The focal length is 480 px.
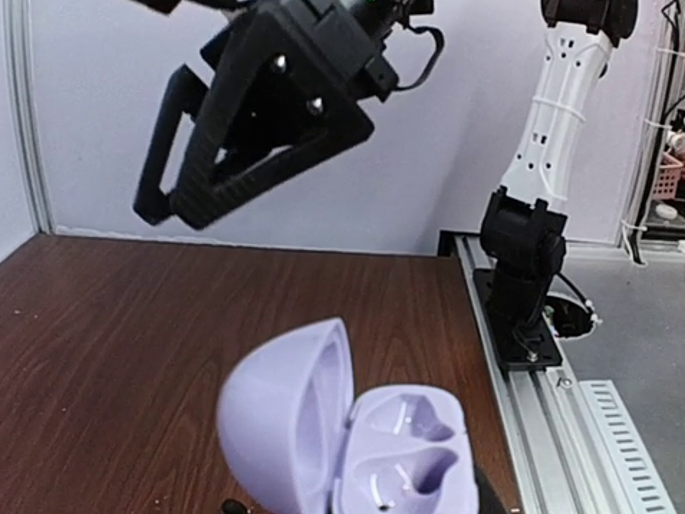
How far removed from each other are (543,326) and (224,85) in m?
0.462

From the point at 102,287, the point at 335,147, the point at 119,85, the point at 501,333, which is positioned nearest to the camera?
the point at 335,147

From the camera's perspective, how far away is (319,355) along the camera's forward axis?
0.247 feet

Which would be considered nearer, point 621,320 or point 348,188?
point 621,320

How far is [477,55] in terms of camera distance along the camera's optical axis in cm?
60.7

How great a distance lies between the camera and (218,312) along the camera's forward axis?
21.79 inches

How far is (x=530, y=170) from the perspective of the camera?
447mm

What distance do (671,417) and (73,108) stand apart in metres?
0.911

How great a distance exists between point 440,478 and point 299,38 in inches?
5.77

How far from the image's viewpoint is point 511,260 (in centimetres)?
47.5

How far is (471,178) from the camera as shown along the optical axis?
69.1cm

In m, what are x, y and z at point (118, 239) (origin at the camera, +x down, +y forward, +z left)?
(-0.026, 0.721, 0.360)

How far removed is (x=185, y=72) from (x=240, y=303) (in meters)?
0.384

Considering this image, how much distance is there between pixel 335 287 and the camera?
1.992 ft

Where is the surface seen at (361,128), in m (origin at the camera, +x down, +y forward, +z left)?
(-0.049, 0.179, -0.007)

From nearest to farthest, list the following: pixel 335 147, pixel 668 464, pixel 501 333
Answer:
pixel 335 147 → pixel 668 464 → pixel 501 333

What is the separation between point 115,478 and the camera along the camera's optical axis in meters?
0.338

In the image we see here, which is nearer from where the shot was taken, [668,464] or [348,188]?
[668,464]

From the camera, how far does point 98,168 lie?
2.396 feet

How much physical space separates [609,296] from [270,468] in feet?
2.072

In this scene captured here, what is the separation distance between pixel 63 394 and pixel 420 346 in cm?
37.2

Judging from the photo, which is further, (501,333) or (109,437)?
(501,333)

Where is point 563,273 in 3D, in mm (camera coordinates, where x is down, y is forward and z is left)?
(25, 628, -309)
